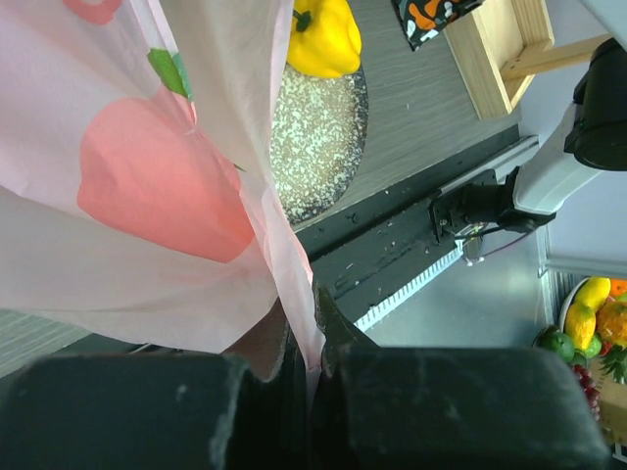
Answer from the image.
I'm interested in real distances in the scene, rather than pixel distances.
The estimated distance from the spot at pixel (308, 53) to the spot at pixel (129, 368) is 0.397 m.
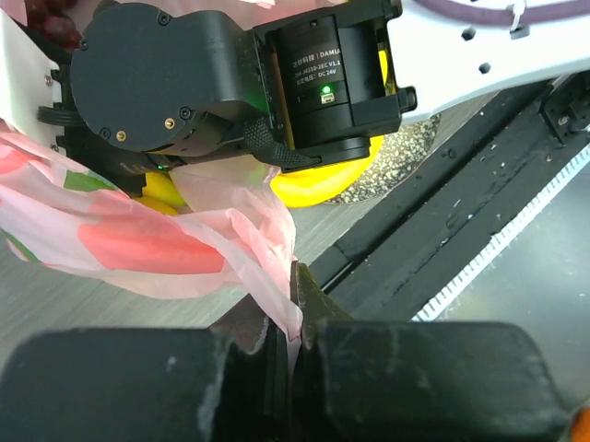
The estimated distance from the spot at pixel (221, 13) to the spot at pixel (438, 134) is 0.382 m.
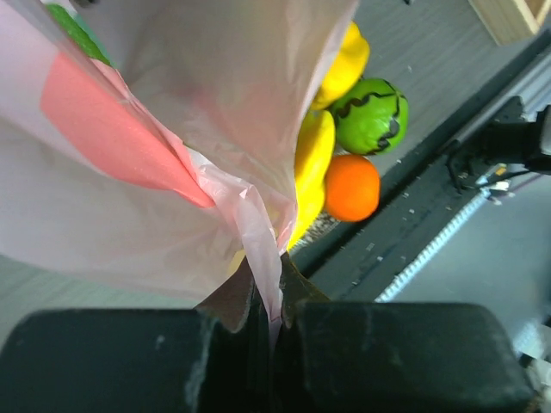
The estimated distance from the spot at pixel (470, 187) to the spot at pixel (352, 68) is 0.326 m.
